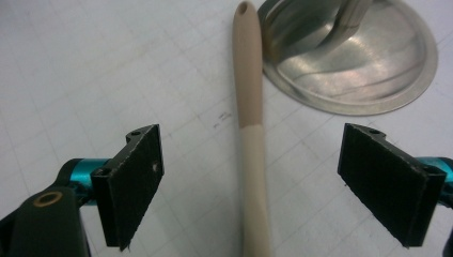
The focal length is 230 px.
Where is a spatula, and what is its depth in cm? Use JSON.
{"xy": [253, 155], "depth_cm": 14.7}
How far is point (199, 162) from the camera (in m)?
0.153
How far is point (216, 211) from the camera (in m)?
0.139
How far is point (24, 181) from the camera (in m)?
0.156
